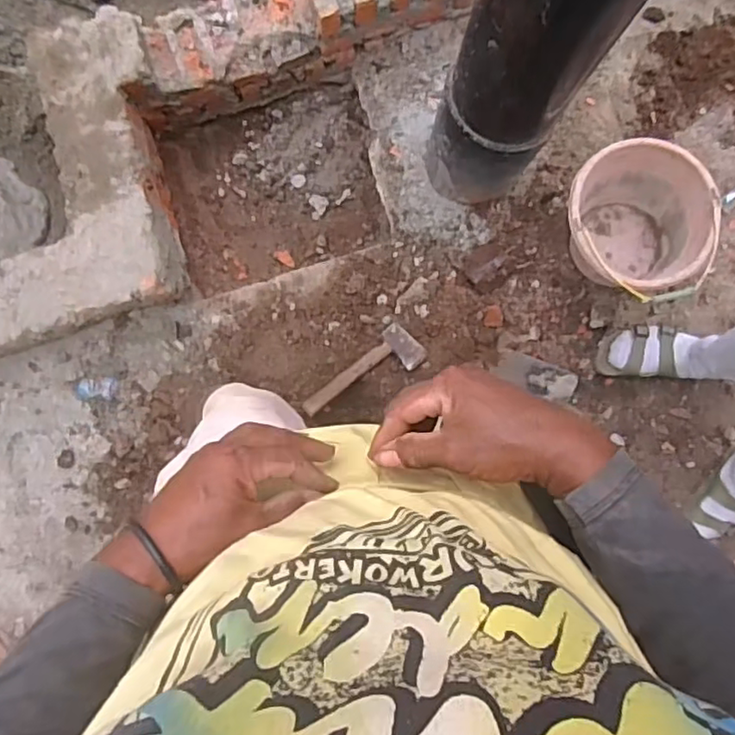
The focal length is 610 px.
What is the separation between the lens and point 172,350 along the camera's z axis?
50.89 inches

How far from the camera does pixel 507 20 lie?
27.07 inches

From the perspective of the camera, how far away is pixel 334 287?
1323 millimetres

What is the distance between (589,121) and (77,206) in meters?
1.039

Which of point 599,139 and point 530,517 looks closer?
point 530,517

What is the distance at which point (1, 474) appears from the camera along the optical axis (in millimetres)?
1264

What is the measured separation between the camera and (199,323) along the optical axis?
132.0cm

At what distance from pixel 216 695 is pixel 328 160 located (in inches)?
53.72

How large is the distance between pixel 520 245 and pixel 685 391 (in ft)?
1.548

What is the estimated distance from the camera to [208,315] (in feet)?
4.359

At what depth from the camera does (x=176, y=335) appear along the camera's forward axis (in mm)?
1299

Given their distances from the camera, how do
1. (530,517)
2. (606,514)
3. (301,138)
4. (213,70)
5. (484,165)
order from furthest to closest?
(301,138) > (213,70) > (484,165) > (530,517) > (606,514)

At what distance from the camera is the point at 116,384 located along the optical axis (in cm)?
127.3

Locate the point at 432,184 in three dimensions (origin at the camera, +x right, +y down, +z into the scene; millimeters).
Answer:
(138, -389, 1296)

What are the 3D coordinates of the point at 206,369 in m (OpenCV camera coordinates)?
(-0.340, 0.005, 1.289)

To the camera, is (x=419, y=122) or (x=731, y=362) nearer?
(x=731, y=362)

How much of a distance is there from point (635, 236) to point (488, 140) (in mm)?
492

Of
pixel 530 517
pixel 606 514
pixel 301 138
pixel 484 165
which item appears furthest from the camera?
pixel 301 138

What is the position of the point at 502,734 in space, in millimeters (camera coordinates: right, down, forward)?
(39, 106, 177)

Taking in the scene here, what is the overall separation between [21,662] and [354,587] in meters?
0.192

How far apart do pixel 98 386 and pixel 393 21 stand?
97.3 centimetres

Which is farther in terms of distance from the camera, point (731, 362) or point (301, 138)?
point (301, 138)

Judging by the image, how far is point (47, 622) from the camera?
0.330 m
